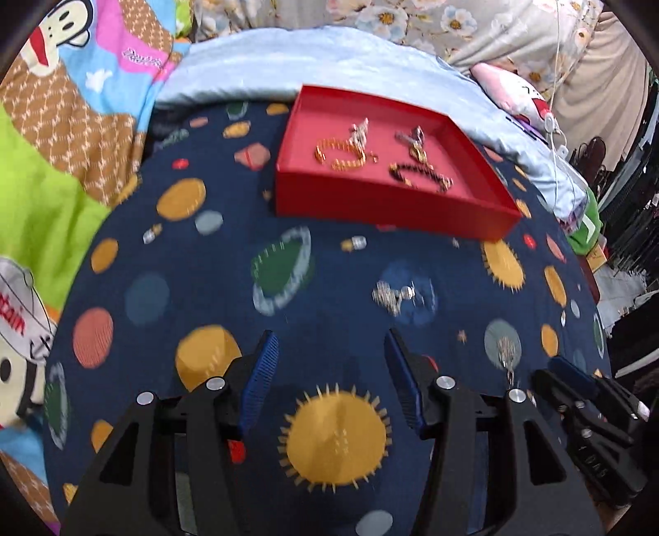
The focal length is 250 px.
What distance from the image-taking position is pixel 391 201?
198 mm

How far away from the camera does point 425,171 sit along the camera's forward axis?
285mm

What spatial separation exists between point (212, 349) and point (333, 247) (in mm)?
119

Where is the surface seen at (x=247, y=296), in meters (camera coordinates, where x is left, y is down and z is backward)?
(0.057, 0.020, -0.170)

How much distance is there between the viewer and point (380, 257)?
20.4 centimetres

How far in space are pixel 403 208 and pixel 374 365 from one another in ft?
0.42

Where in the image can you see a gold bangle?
(340, 153)

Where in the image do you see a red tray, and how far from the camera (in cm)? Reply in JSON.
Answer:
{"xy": [391, 206], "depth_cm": 20.2}

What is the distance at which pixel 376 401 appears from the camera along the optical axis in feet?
0.47

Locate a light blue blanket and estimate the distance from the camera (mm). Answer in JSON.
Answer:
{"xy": [330, 62], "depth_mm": 455}

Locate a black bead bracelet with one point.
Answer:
[420,175]

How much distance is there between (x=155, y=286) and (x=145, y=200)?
0.11 meters

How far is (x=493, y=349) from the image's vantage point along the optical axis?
175 millimetres

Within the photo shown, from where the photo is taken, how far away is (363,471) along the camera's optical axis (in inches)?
4.63

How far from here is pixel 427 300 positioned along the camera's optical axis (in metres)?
0.19

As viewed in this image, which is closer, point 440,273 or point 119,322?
point 119,322

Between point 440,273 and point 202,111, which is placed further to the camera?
point 202,111

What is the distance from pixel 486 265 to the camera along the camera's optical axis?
22.2cm

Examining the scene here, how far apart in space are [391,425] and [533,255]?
278 mm

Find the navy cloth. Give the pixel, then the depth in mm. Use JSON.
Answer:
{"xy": [206, 289], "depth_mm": 167}

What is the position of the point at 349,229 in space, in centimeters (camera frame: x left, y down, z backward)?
(-1.7, -3.4, -21.5)

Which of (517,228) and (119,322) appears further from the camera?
(517,228)
